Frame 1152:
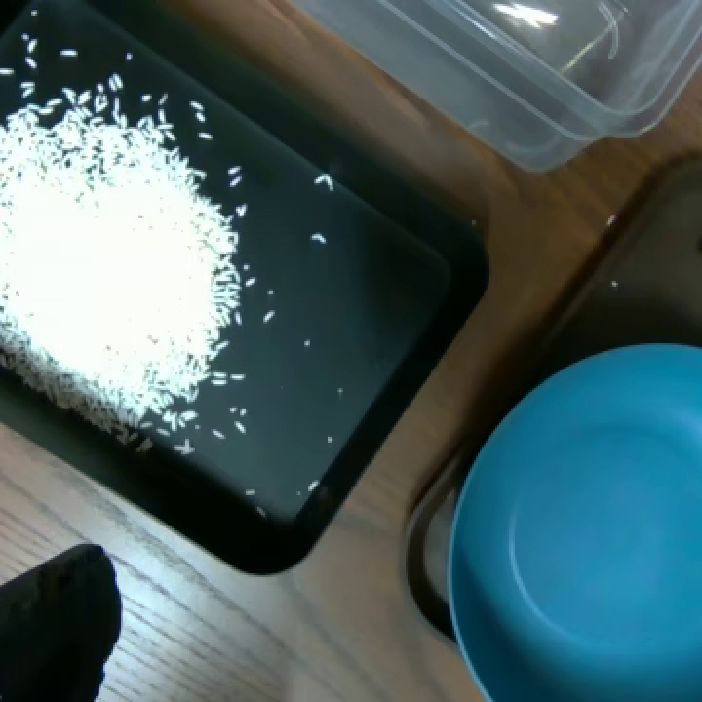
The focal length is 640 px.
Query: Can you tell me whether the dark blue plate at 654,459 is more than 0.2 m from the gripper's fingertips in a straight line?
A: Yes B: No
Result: A
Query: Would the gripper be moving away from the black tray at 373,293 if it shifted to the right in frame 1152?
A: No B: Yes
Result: B
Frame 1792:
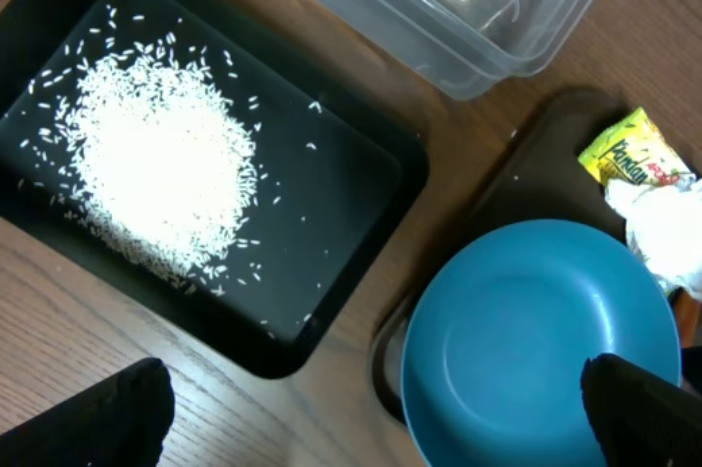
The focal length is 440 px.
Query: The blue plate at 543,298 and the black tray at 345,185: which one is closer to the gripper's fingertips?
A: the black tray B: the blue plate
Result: A
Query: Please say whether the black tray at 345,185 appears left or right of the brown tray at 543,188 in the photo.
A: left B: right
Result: A
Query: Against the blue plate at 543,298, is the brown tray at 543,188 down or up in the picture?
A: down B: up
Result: B
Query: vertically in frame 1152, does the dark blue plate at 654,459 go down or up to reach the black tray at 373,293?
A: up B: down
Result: A
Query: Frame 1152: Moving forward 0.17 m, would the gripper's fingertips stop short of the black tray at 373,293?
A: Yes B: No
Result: A
